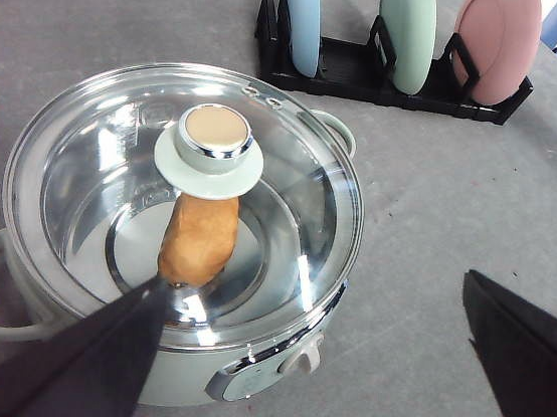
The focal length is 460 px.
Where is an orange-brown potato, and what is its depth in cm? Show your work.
Position in the image: (200, 235)
Edge pixels: (163, 236), (234, 244)
Size in the image = √((234 − 163)² + (244 − 236)²) = 71 px
Real size ≈ 5.4 cm
Distance = focal length × real size / size in the image = 460 × 5.4 / 71 = 35.0 cm
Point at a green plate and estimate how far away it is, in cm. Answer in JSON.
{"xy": [407, 15], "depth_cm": 58.5}
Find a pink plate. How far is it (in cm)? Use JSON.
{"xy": [498, 29], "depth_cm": 63.4}
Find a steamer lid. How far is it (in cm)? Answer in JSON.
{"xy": [100, 166], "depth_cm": 37.3}
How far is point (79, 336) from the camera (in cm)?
9.0
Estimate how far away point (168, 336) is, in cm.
26.1
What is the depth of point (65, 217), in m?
0.341
